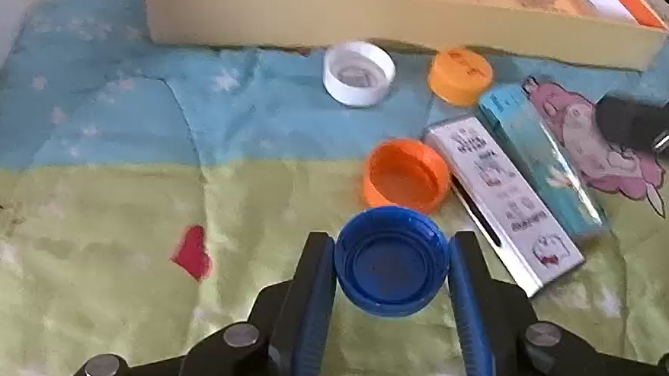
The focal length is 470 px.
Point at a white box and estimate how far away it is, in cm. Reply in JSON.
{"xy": [500, 203], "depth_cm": 16.5}
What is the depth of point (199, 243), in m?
0.139
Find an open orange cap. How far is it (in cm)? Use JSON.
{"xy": [404, 176], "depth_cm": 17.3}
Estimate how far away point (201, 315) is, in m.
0.123
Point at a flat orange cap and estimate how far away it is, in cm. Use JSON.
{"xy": [459, 71], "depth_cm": 21.1}
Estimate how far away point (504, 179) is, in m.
0.173
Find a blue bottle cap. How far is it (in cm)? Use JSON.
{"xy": [393, 260], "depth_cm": 11.9}
